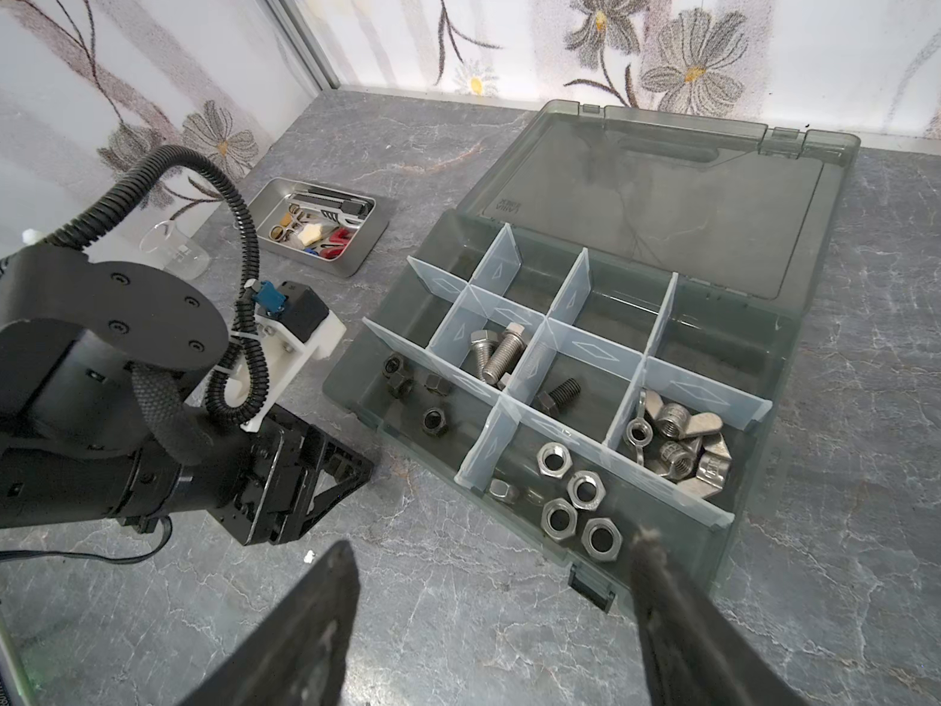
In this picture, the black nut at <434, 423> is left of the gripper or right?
left
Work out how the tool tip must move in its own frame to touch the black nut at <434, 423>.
left 45 mm, down 126 mm, forward 214 mm
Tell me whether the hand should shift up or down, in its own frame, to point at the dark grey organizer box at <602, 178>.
up
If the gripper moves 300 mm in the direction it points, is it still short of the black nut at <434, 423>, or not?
nope
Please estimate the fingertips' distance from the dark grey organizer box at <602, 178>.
approximately 397 mm
